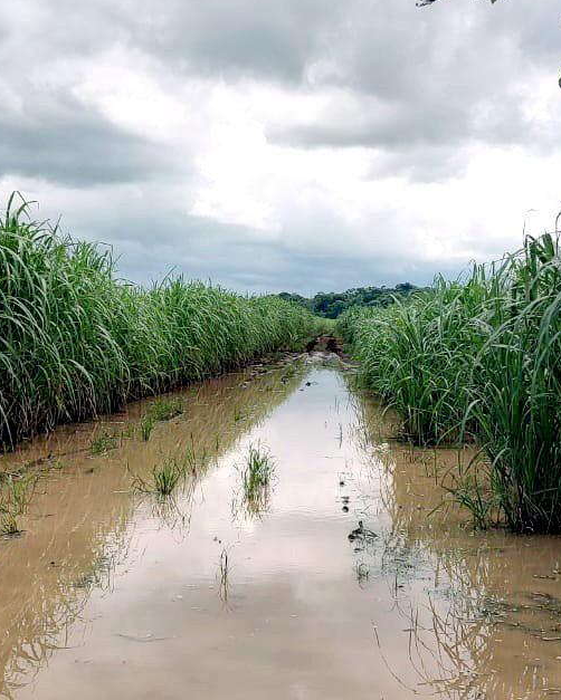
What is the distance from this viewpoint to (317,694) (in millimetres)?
2103

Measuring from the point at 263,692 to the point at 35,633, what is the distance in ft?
2.59

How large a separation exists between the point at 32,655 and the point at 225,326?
34.9ft

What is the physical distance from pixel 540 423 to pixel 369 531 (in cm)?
94

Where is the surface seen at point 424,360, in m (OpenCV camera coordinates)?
(1.17, 0.07, 6.55)

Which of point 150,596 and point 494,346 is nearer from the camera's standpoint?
point 150,596

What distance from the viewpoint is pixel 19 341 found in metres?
5.79

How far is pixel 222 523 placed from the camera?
393 cm

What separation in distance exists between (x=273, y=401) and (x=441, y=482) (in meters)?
5.18

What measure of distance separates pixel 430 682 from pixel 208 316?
10186 mm

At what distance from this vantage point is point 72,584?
2.93 metres

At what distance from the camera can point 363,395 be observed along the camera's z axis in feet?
34.7

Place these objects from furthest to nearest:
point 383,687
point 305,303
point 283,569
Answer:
point 305,303 > point 283,569 > point 383,687

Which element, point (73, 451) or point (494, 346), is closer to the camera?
point (494, 346)

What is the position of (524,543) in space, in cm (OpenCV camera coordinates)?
(109, 86, 365)

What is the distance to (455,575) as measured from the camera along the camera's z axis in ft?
10.5

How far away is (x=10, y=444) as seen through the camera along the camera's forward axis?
586 cm

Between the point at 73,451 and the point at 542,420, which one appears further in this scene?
the point at 73,451

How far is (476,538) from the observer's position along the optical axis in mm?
3740

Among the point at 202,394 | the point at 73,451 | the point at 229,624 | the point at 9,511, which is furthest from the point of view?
the point at 202,394

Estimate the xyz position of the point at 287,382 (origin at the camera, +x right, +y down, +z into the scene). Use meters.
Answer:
(0.10, 0.49, 12.52)

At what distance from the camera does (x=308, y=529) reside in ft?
12.7

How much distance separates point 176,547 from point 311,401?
6.59 meters
